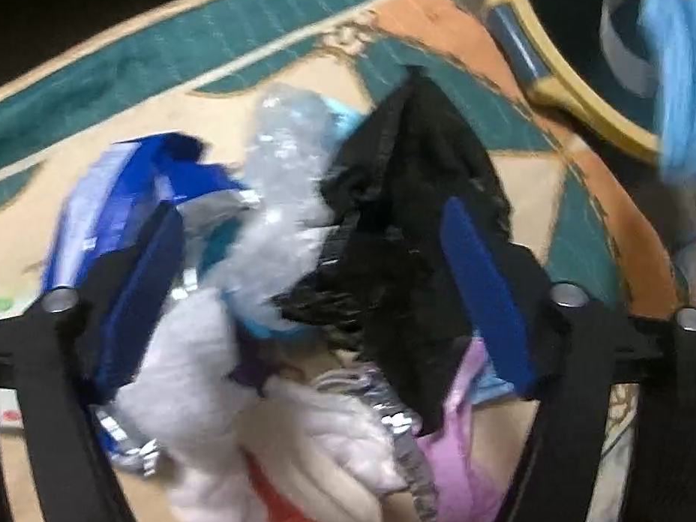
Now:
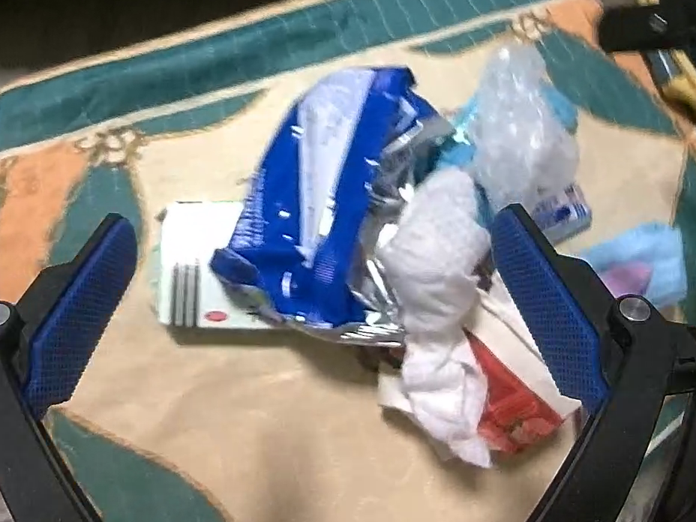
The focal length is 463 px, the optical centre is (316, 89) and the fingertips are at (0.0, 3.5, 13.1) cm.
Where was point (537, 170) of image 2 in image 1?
[303, 267]
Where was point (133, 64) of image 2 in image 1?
out of view
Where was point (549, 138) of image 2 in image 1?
[321, 221]
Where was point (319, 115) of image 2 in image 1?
[74, 204]
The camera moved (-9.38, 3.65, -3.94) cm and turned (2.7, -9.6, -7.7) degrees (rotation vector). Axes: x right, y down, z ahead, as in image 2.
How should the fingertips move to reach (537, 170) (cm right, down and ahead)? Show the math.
In image 1: (303, 267)
Lens distortion: too large to triangulate
Depth by eye ≈ 21.1 cm
Right of the camera ≈ 11.1 cm
Down from the camera ≈ 4.1 cm
Offset = (right, down, depth) − fingertips = (11.1, 4.1, 21.1) − (0.0, 3.5, 13.1) = (11.1, 0.6, 8.0) cm
Would the fingertips close on that exact spot? no
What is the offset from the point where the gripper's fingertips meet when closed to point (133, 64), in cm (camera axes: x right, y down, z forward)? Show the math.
In image 1: out of view, so can't triangulate
Depth by eye ≈ 30.3 cm
Right of the camera ≈ -12.7 cm
Down from the camera ≈ -1.8 cm
Offset = (right, down, depth) − fingertips = (-12.7, -1.8, 30.3) − (0.0, 3.5, 13.1) = (-12.7, -5.3, 17.2) cm
Would the fingertips close on that exact spot? no
